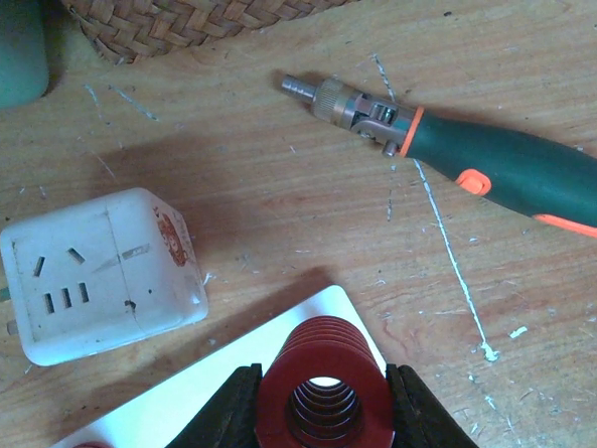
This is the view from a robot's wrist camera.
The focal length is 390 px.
I need to move sideways to line up with the wicker basket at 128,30, and the move is 9.6 cm left.
From where the picture was taken, the small red cylinder at 320,433 is about 8.7 cm away.
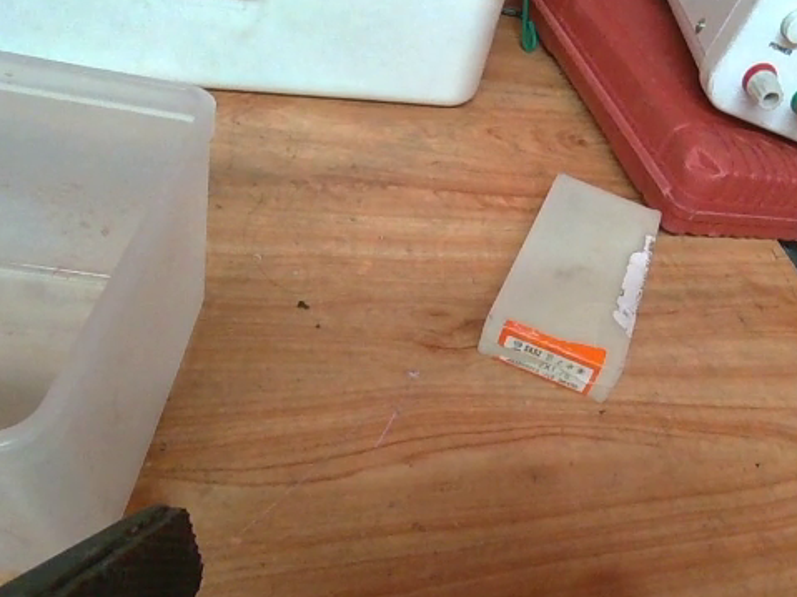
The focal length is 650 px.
I need to move sideways to line up with the translucent plastic bin at 87,160, and the move is 11.8 cm left.
From where the picture was taken, the translucent plastic bin at 87,160 is about 18.1 cm away.
